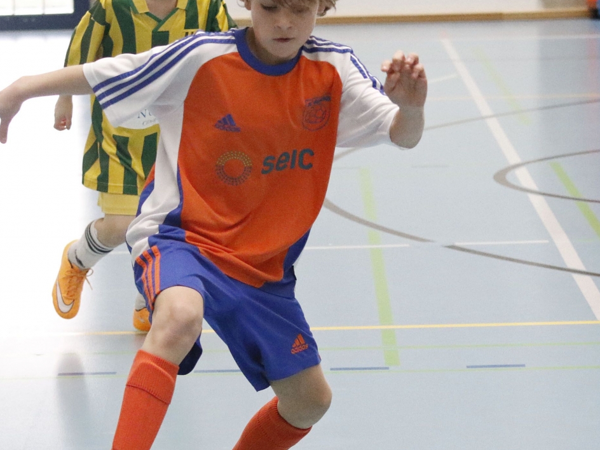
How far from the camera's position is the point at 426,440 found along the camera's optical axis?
694cm

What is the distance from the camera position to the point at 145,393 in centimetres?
520

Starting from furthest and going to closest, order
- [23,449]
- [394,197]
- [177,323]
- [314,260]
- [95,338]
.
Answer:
[394,197] → [314,260] → [95,338] → [23,449] → [177,323]

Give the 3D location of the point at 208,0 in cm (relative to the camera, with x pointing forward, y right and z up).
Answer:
(899, -32, 78)

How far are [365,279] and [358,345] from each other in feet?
5.32

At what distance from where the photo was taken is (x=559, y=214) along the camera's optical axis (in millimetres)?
12184

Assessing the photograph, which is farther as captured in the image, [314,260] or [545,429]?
[314,260]

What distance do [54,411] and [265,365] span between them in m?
2.07

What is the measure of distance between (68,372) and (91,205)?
16.5 feet

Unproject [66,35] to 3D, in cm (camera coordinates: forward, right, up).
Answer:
(2897, -262, 213)

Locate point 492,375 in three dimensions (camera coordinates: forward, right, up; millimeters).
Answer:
(7939, 594, -464)

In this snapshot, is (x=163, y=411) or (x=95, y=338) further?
(x=95, y=338)

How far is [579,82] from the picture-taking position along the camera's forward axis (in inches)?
796

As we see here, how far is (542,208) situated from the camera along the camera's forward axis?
12.4m

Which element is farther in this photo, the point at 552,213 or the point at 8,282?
the point at 552,213

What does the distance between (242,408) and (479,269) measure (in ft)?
9.94

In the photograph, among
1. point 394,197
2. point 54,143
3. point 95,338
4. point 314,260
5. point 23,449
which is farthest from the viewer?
point 54,143

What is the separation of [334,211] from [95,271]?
212cm

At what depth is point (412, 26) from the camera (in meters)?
29.2

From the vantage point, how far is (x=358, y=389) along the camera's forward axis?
7782 millimetres

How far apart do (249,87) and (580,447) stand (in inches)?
69.9

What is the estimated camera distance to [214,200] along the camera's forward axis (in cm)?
558

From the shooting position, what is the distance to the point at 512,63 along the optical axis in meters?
22.8
